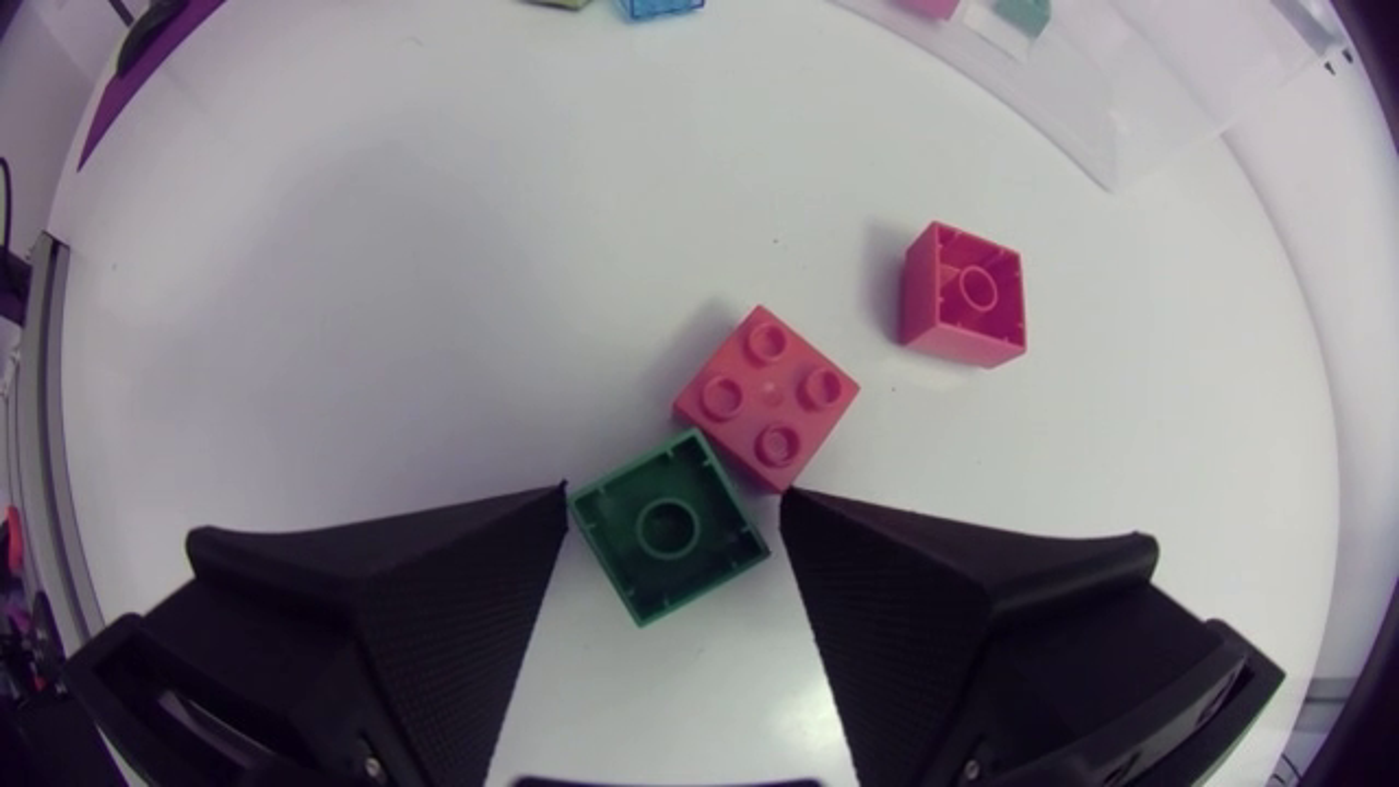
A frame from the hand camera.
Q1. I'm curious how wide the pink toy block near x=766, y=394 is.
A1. 3.1 cm

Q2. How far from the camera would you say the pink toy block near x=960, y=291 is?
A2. 11.7 cm

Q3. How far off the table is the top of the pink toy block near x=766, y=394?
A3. 2.1 cm

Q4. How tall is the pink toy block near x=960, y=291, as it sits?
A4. 2.4 cm

